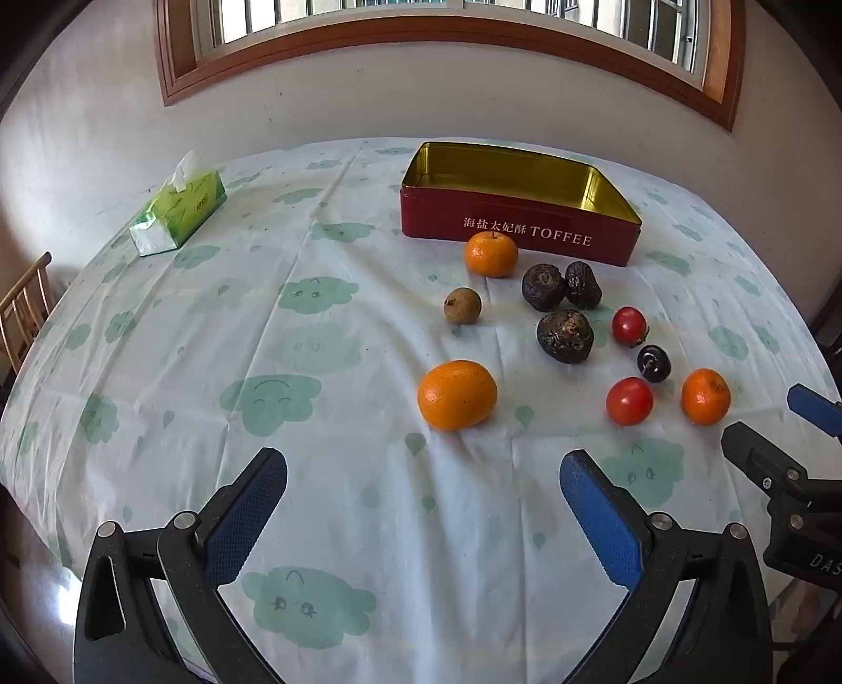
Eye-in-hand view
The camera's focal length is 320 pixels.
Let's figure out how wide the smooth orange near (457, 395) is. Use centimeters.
4.1 cm
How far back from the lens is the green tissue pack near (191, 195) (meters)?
0.311 m
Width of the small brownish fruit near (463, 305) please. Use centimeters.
2.5 cm
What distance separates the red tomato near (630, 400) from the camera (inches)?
6.2 in
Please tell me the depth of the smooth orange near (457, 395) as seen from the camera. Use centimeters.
15.6 cm
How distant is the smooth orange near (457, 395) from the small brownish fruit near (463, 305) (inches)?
2.9 in
